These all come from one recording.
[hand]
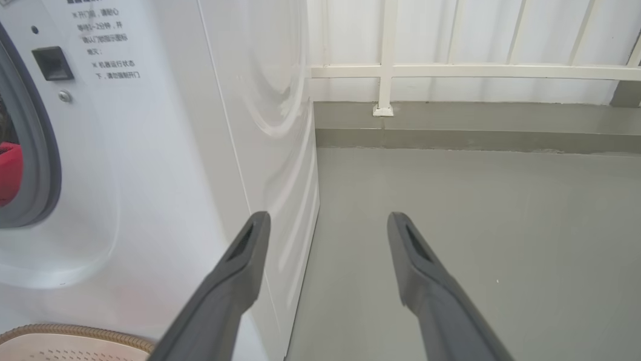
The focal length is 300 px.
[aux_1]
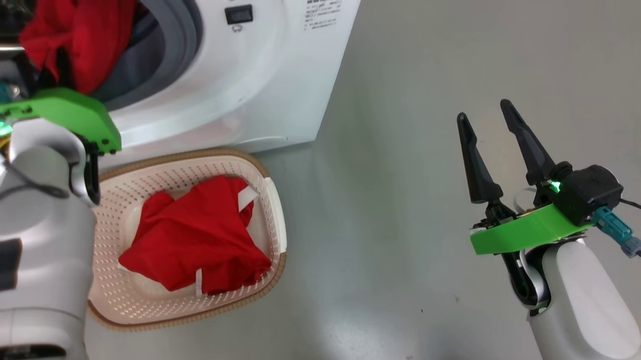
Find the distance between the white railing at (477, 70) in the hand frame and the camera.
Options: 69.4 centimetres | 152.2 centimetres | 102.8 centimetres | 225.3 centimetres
102.8 centimetres

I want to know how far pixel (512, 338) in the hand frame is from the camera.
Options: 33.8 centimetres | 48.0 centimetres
48.0 centimetres

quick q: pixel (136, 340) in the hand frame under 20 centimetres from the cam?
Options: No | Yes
No

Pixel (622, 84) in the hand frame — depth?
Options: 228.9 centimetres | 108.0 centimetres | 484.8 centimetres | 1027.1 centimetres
108.0 centimetres

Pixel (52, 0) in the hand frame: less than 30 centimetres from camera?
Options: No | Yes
Yes

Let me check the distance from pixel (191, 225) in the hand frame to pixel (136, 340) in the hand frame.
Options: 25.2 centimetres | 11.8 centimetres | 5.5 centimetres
25.2 centimetres

